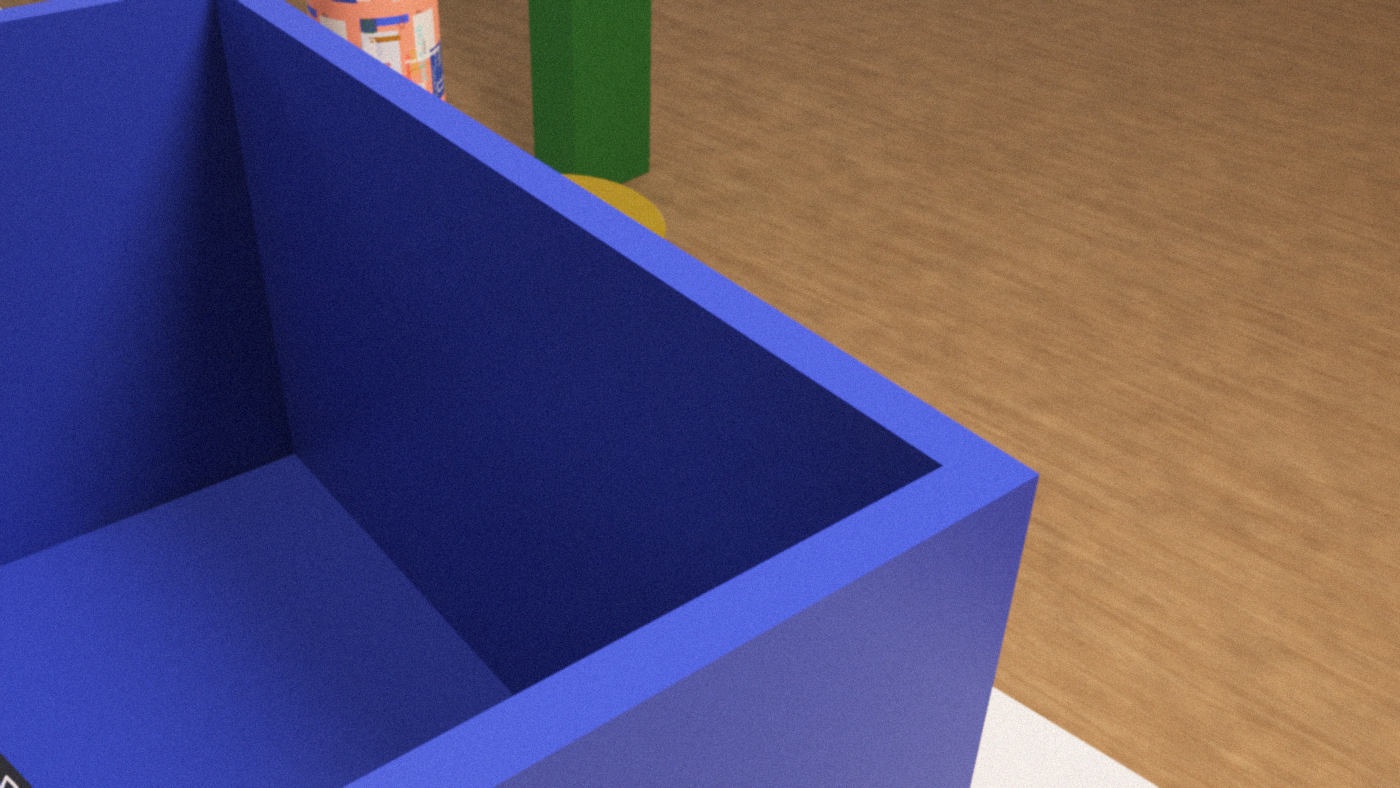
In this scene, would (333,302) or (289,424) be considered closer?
(333,302)

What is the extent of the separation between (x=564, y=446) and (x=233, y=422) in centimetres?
19.5

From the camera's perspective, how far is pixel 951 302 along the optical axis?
235.6 cm

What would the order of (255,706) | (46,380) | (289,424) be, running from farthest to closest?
(289,424) > (46,380) > (255,706)

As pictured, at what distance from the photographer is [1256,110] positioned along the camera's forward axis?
313.1 centimetres

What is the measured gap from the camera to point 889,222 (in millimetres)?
2601

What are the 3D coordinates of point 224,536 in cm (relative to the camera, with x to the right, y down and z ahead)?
(-15.5, 4.7, 43.9)

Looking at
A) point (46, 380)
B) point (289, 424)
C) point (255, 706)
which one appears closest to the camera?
point (255, 706)

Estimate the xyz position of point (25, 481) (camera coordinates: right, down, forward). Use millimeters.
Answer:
(-209, 27, 416)

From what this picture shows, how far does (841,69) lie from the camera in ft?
10.707

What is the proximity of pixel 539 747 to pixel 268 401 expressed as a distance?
1.081ft

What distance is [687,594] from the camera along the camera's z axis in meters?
0.285

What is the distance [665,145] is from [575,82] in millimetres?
413

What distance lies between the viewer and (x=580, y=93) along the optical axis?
2.506m

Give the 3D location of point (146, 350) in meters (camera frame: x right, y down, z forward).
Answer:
(-0.173, -0.014, 0.422)

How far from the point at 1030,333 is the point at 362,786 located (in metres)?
2.212

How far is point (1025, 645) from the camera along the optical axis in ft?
5.467

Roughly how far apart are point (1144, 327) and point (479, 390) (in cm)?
213.9

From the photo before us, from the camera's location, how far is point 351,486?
43.9 centimetres

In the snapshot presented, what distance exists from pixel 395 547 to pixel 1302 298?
231.4 cm

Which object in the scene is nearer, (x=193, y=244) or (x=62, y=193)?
(x=62, y=193)

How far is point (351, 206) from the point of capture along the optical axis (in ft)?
1.173
